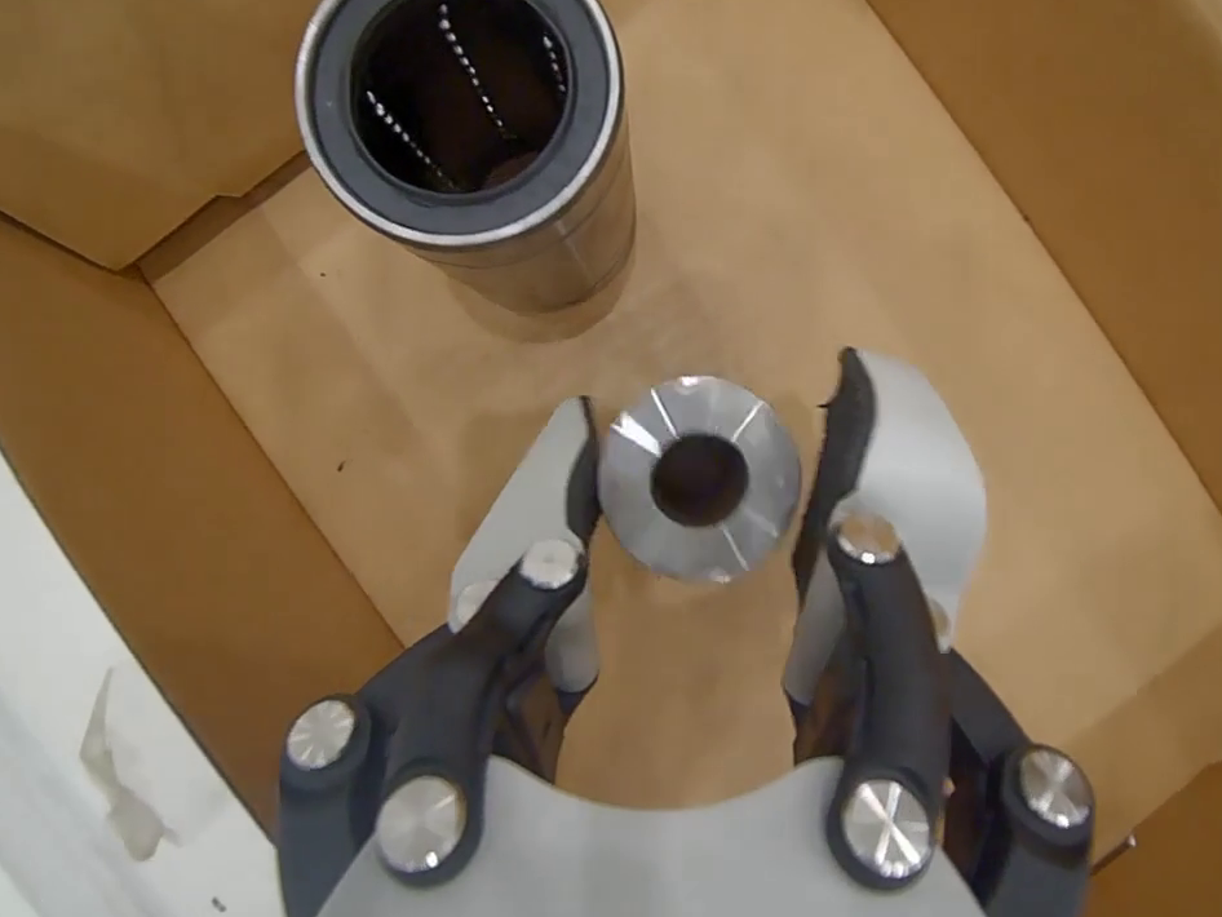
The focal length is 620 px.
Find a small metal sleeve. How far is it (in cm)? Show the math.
Pixel: (699, 491)
Edges: (693, 581), (705, 377)
Span in pixels = sqrt((705 - 693)^2 + (581 - 377)^2) = 204 px
Physical span ≈ 3.6 cm
Depth = focal length * physical span / span in pixels = 620 * 3.6 / 204 = 10.9 cm
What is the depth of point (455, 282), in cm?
16.0
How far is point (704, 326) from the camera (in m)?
0.16
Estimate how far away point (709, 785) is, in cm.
16.0
